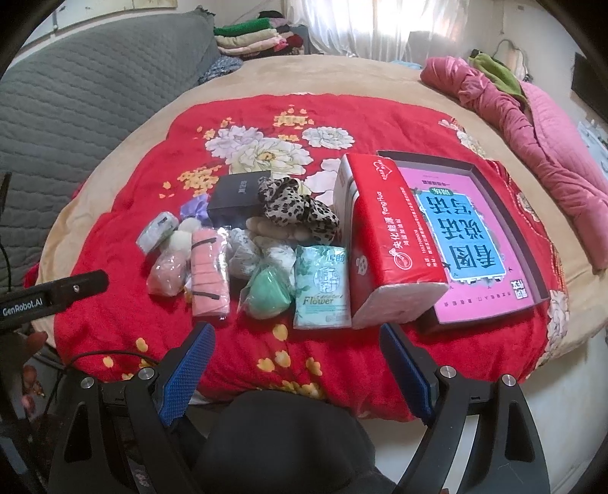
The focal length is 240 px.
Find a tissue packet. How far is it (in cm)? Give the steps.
Pixel: (323, 293)
Opposite edges: (322, 245), (322, 328)
Span in pixels = 328 − 245 = 83 px
Actual span ≈ 7.7 cm
Distance = focal length × actual span ÷ span in pixels = 240 × 7.7 ÷ 83 = 22.3 cm
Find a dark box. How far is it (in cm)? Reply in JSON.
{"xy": [237, 199], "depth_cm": 26.1}
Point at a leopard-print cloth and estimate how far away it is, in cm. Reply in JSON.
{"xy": [296, 209], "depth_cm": 20.5}
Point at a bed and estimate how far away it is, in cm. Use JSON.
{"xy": [379, 75], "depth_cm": 86.7}
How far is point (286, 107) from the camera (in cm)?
53.6
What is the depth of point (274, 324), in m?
0.23
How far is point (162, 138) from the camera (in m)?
0.52
